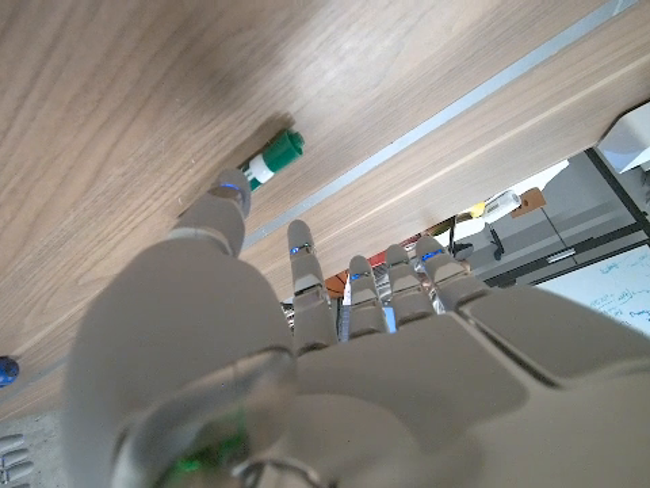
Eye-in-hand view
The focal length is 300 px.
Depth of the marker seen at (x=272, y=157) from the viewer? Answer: 8.0 in
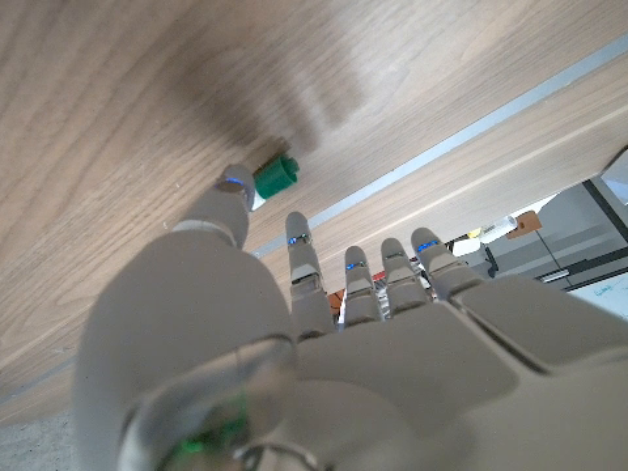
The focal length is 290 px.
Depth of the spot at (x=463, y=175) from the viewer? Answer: 11.5 in
